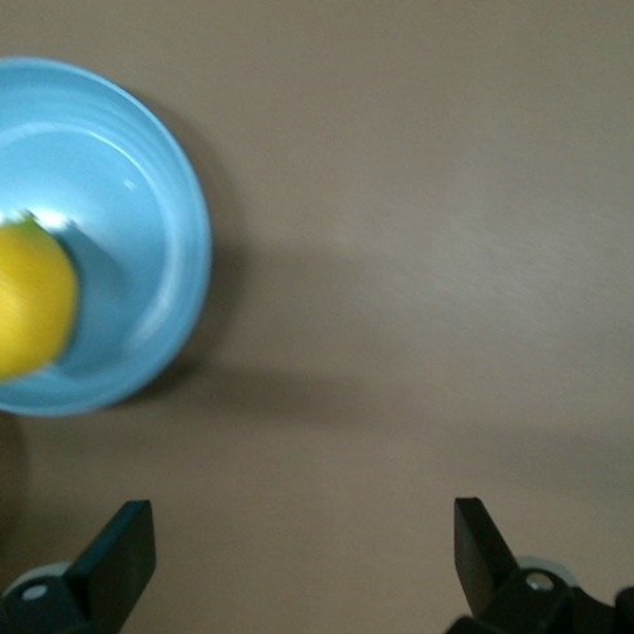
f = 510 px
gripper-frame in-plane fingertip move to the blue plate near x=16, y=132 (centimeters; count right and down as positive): [-17.7, -15.3]
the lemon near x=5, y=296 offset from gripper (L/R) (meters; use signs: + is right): -0.158
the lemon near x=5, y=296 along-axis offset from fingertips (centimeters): 10.4
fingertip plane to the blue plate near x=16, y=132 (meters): 0.155
